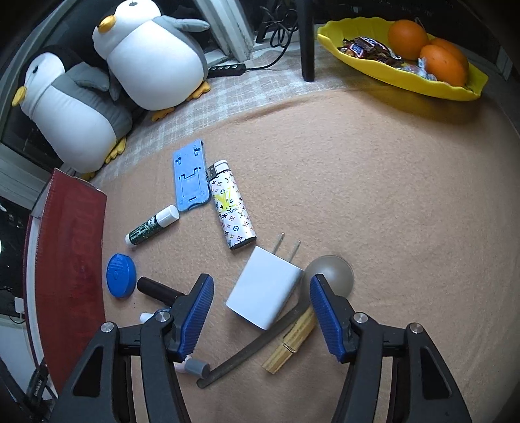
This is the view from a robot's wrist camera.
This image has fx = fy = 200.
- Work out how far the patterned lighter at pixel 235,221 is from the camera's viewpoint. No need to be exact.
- The range from the camera to the patterned lighter at pixel 235,221 is 6 in.
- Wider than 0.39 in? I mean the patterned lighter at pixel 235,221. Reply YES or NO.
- YES.
